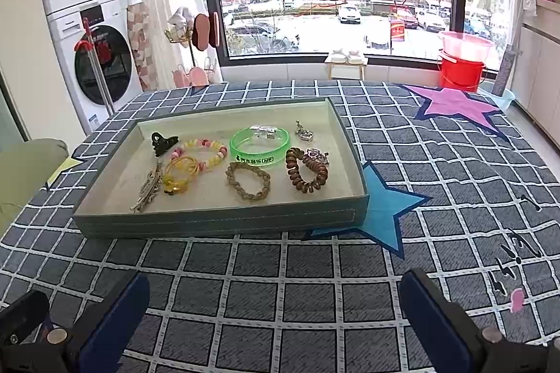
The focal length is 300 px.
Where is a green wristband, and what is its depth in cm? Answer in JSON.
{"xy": [266, 157], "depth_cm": 32.9}
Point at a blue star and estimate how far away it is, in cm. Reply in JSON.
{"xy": [390, 203], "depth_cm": 27.4}
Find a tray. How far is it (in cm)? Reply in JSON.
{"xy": [110, 205], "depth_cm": 30.9}
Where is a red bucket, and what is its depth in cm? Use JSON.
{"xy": [456, 75], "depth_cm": 151.4}
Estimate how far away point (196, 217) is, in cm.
24.8
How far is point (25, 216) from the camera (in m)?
0.31
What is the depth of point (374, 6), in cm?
168.0
